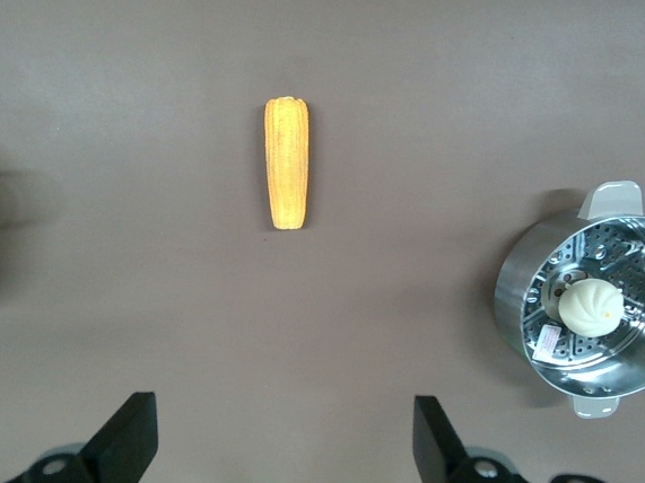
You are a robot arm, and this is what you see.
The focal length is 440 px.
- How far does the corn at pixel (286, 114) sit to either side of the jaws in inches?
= left 0.9
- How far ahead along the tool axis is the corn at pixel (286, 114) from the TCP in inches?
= 13.9
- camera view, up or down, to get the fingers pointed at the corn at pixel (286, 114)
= up
